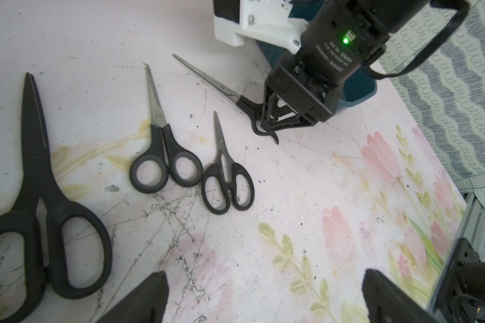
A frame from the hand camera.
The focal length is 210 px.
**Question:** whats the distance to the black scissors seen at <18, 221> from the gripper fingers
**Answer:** 0.170m

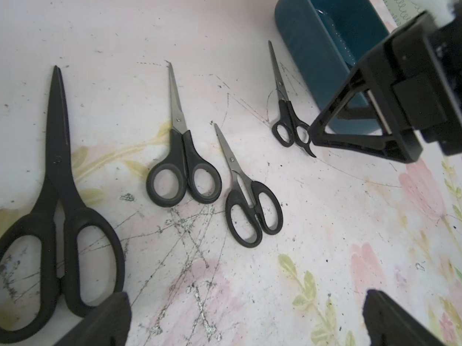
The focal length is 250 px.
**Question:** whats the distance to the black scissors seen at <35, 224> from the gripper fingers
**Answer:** 0.143m

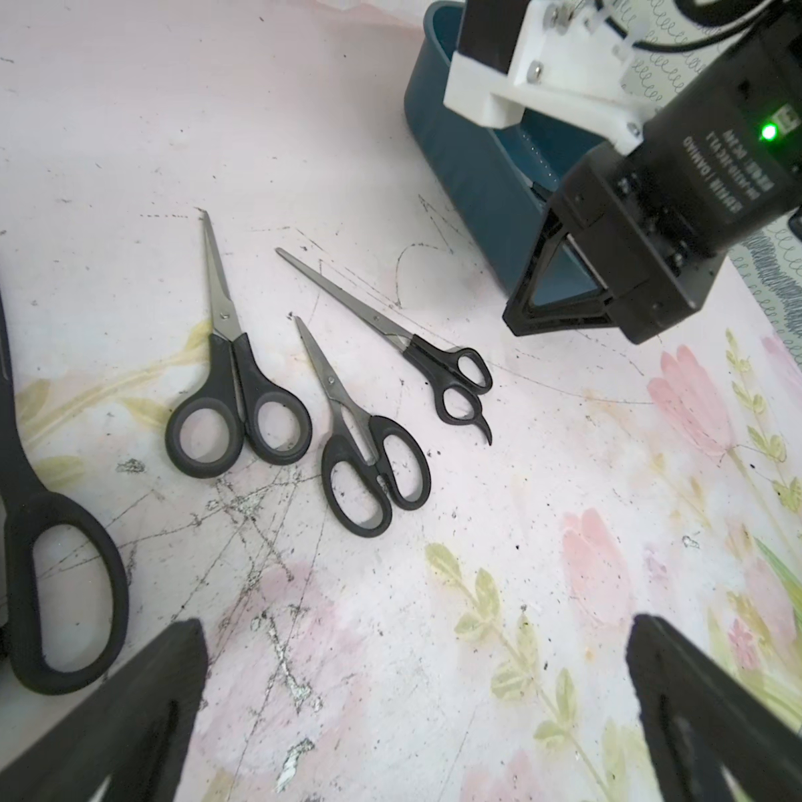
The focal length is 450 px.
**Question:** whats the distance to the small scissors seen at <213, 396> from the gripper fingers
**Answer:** 0.153m

